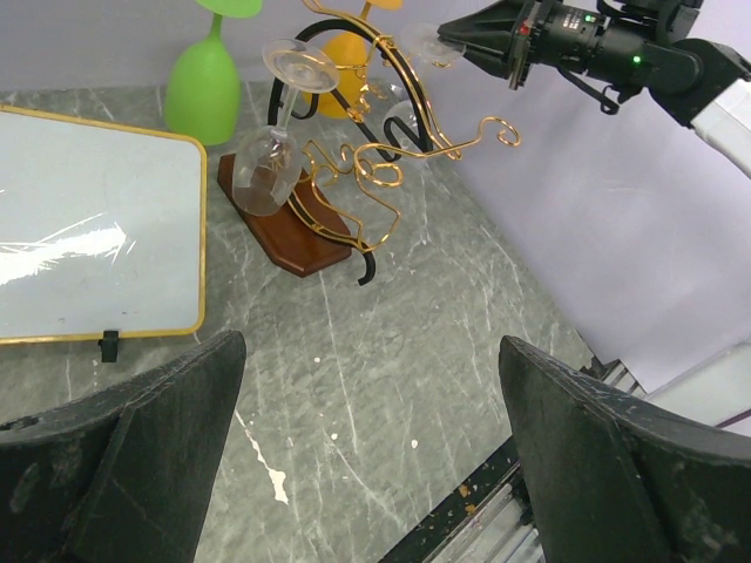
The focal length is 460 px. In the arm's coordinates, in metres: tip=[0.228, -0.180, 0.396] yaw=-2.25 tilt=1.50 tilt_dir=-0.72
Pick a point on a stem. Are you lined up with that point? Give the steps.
Stem: at (293, 93)
Where the gripper would land, going straight down: (197, 514)
Error right in the picture ≈ -0.024 m (as if seen from straight overhead; perspective puts the point's pixel right of the landing spot)
Error up in the picture ≈ 0.313 m
Picture right, in the arm's axes = (cos(yaw), sin(yaw)) = (cos(-2.25), sin(-2.25)) = (-0.628, -0.778)
Picture up, in the arm's axes = (-sin(yaw), cos(yaw)) = (0.778, -0.628)
Move = error right × picture right + error up × picture up = -0.024 × (-0.628, -0.778) + 0.313 × (0.778, -0.628) = (0.259, -0.178) m
Target = tip + move = (0.228, -0.180) + (0.259, -0.178) = (0.487, -0.358) m
Length of the move = √(0.259² + (-0.178)²) = 0.314 m
Lined up (within 0.02 m)? 0.314 ≥ 0.02, so no
